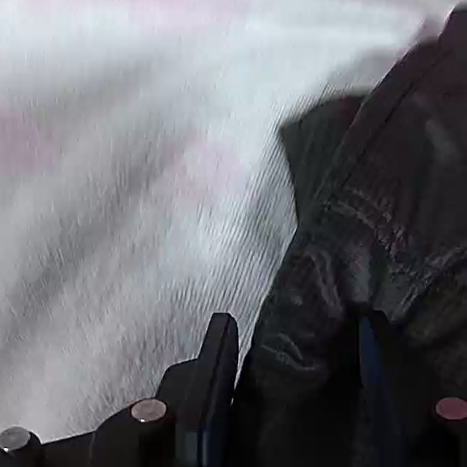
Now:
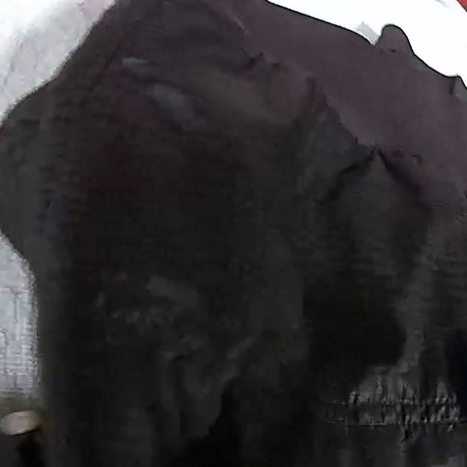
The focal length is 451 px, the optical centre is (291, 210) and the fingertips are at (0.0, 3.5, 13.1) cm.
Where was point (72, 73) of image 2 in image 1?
[380, 96]
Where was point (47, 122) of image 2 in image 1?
[358, 125]
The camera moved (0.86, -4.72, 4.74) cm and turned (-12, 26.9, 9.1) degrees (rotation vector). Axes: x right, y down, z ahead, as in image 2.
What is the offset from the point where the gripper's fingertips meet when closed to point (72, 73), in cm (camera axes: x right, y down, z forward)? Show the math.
Match in image 1: (380, 96)
Lens distortion: too large to triangulate
Depth: about 11.9 cm
Right of the camera: about -6.5 cm
Down from the camera: about -4.1 cm
From the fingertips = (right, down, depth) - fingertips = (-6.5, -4.1, 11.9) - (0.0, 3.5, 13.1) = (-6.5, -7.6, -1.2) cm
Would closing now pinch that exact spot? no
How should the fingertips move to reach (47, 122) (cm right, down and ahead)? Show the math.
Match in image 1: (358, 125)
Lens distortion: significant, but it mostly cancels in the depth
Corrected for the turn = (358, 125) rotated by (12, -26.9, -9.1) degrees = (113, 20)
Shift in y = 20 - 122 = -102 px
Pixels from centre = 20 - 210 = -190 px
Depth = (focal length * move down - pixels from centre * move ahead) / shift = (451 * (-4.72) - (-190) * 4.74) / (-102) = (-2128.72 - (-900.6)) / (-102) = -1228.12 / (-102) = 12.0 cm
Right of the camera: about -7.3 cm
Down from the camera: about -2.7 cm
From the fingertips = (right, down, depth) - fingertips = (-7.3, -2.7, 12.0) - (0.0, 3.5, 13.1) = (-7.3, -6.2, -1.1) cm
Would closing now pinch that exact spot? no
